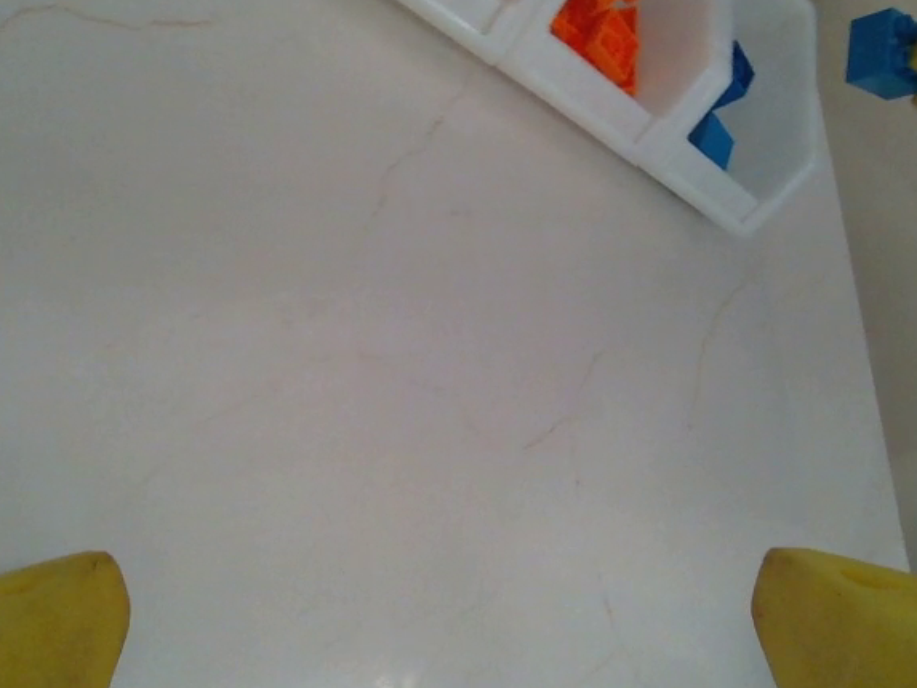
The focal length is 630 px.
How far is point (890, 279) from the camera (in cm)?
65.5
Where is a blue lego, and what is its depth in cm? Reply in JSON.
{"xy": [884, 37], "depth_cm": 31.2}
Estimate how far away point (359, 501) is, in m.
0.278
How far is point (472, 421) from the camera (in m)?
0.321
